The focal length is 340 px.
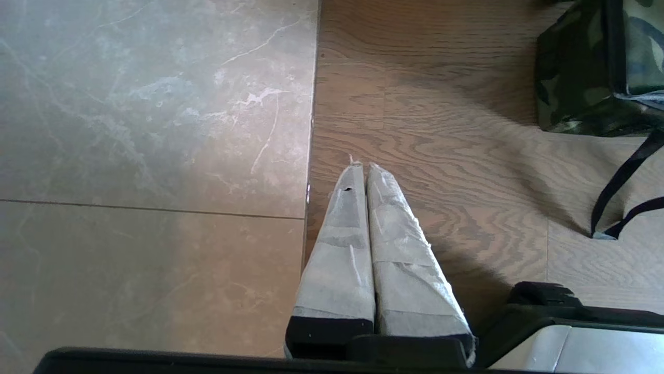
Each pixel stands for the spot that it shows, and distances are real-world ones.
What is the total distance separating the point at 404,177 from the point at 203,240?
0.376 metres

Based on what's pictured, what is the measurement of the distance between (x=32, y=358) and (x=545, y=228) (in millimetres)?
945

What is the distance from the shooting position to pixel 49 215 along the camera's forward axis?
0.596 m

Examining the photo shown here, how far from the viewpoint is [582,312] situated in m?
0.365

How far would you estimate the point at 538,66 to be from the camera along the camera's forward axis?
60.4 centimetres

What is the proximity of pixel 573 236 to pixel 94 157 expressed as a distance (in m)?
0.880

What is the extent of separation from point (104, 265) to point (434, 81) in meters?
0.684

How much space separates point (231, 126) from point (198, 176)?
108 millimetres

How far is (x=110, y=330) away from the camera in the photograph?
0.584 meters

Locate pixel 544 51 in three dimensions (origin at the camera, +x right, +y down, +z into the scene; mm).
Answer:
(371, -248, 591)

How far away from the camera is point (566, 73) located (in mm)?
528

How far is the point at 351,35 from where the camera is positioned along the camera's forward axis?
0.619 metres

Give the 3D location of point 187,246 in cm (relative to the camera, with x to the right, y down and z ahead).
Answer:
(-26.2, 9.8, 58.9)

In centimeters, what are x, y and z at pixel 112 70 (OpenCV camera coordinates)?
(-41.2, -22.1, 60.8)

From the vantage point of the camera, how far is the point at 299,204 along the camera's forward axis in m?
0.596

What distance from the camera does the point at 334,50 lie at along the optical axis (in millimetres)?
617

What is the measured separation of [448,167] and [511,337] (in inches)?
12.51

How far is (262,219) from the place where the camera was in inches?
23.36
